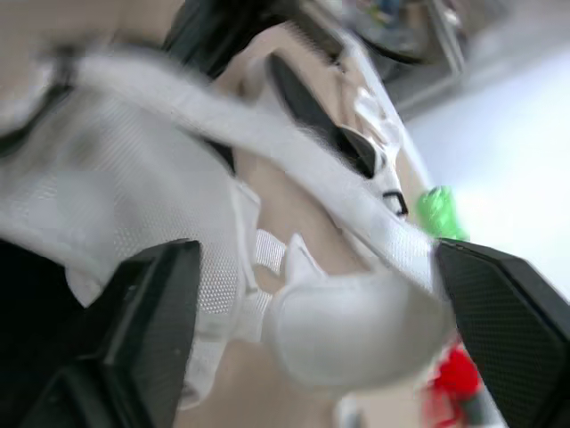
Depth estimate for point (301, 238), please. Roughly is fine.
29 cm
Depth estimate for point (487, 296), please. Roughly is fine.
8 cm
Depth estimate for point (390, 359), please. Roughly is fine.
10 cm
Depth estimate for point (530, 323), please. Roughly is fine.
6 cm
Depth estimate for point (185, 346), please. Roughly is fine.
8 cm
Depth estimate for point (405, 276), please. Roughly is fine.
10 cm
